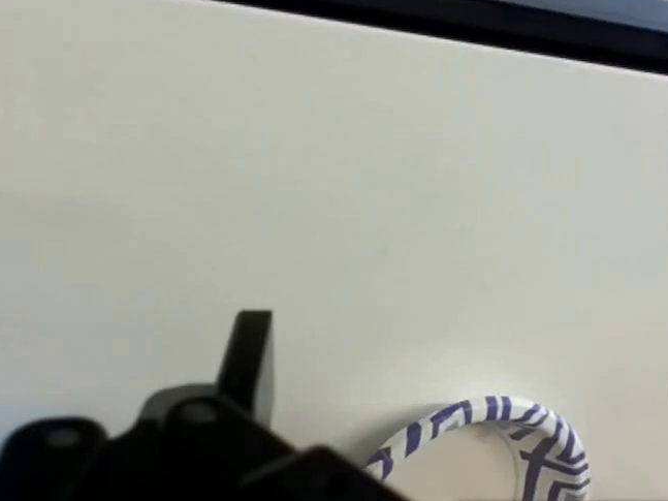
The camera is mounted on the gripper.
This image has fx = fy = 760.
Which is closer to where the photo was taken from, the spot at [464, 187] or the spot at [177, 417]?
a: the spot at [177, 417]
b: the spot at [464, 187]
a
As seen in the photo, which lies farther from the camera: the spot at [667, 135] or the spot at [217, 305]?
a: the spot at [667, 135]
b: the spot at [217, 305]
a
need distance the spot at [464, 187] to the spot at [249, 32]
a: 84 mm
b: 38 mm
c: 56 mm
d: 125 mm
d
